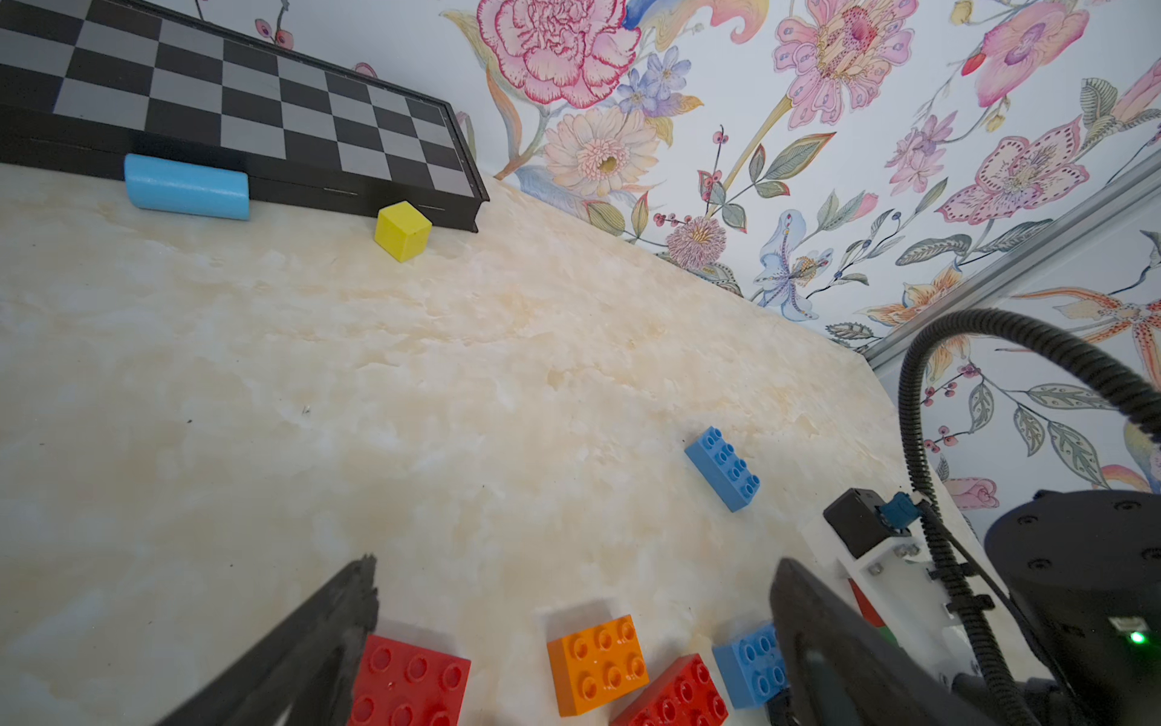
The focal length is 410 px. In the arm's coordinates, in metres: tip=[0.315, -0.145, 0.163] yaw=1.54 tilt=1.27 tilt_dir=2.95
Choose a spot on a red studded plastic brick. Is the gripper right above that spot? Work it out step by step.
Red studded plastic brick: at (407, 682)
Going straight down, the gripper lands at: (431, 671)
Offset right in the image ≈ -0.010 m
Offset up in the image ≈ -0.004 m
Image right, in the arm's axes = (cos(yaw), sin(yaw)) = (cos(1.54), sin(1.54)) = (0.031, 1.000)
Image up, in the arm's axes = (-sin(yaw), cos(yaw)) = (-1.000, 0.031)
Move = offset right × image right + offset up × image up = -0.010 × (0.031, 1.000) + (-0.004) × (-1.000, 0.031) = (0.004, -0.010) m
Target = tip + move = (0.315, -0.145) + (0.004, -0.010) = (0.319, -0.155) m
Length of the move = √(0.004² + (-0.010)²) = 0.011 m
Lined up (within 0.02 m)? 0.011 < 0.02, so yes
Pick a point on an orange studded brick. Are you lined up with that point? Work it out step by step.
Orange studded brick: at (597, 659)
Going straight down, the gripper lands at: (431, 671)
Offset right in the image ≈ 0.085 m
Offset up in the image ≈ 0.010 m
Image right, in the arm's axes = (cos(yaw), sin(yaw)) = (cos(1.54), sin(1.54)) = (0.031, 1.000)
Image up, in the arm's axes = (-sin(yaw), cos(yaw)) = (-1.000, 0.031)
Move = offset right × image right + offset up × image up = 0.085 × (0.031, 1.000) + 0.010 × (-1.000, 0.031) = (-0.007, 0.085) m
Target = tip + move = (0.315, -0.145) + (-0.007, 0.085) = (0.308, -0.060) m
Length of the move = √((-0.007)² + 0.085²) = 0.085 m
Lined up (within 0.02 m)? 0.085 ≥ 0.02, so no
